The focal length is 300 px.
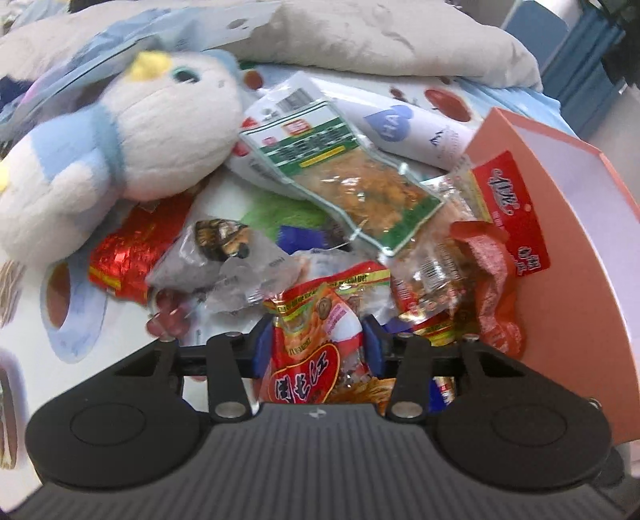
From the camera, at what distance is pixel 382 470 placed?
4.3cm

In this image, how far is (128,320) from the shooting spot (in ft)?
0.56

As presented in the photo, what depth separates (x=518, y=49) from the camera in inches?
19.31

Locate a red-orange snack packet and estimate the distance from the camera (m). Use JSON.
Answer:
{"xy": [315, 352], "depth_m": 0.131}

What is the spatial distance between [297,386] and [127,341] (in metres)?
0.12

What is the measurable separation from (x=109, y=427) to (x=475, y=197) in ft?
0.87

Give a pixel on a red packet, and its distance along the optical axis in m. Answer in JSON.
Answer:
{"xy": [511, 204], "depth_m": 0.204}

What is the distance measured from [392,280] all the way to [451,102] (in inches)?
15.06

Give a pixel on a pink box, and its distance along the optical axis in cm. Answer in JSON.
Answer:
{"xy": [576, 256], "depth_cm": 15.5}

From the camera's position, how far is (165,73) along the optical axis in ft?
0.51

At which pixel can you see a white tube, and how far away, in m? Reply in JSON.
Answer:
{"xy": [416, 132], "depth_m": 0.269}

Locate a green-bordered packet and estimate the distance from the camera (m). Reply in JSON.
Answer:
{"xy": [343, 176], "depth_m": 0.221}

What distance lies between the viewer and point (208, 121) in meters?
0.18

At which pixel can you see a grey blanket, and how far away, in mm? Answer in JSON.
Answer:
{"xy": [360, 36], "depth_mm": 346}

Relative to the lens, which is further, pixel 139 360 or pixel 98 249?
pixel 98 249

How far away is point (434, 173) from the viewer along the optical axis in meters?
0.30

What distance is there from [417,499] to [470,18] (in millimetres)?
852

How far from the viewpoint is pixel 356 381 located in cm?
12.4

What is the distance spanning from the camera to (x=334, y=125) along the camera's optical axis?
24.0 centimetres

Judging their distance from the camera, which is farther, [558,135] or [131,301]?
[558,135]

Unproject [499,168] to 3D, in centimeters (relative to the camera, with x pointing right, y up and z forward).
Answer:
(14.9, 6.9, 21.0)

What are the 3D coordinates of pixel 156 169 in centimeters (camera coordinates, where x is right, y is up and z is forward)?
(-10.7, 5.4, 17.0)

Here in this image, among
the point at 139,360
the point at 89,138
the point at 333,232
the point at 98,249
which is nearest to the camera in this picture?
the point at 139,360
